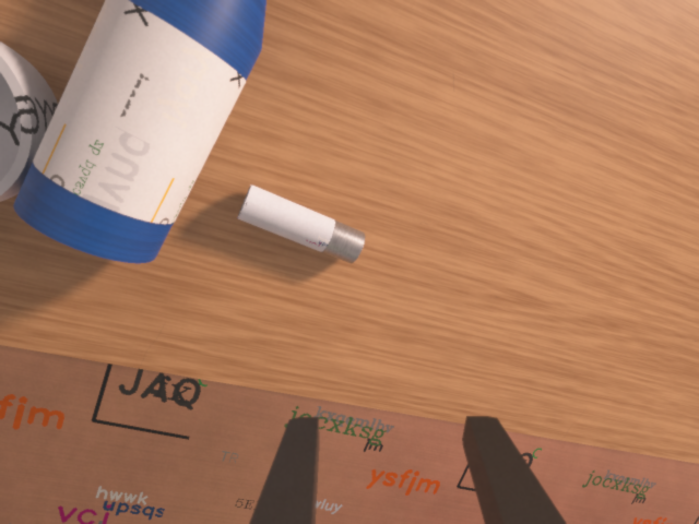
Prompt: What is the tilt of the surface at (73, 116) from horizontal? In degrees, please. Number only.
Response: 35

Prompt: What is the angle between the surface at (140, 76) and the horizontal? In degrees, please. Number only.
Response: 2

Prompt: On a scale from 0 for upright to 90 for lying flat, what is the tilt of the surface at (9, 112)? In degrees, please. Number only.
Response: 90

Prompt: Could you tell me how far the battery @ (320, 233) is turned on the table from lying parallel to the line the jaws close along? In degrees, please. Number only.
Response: 25

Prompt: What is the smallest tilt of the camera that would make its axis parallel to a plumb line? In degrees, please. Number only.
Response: 19

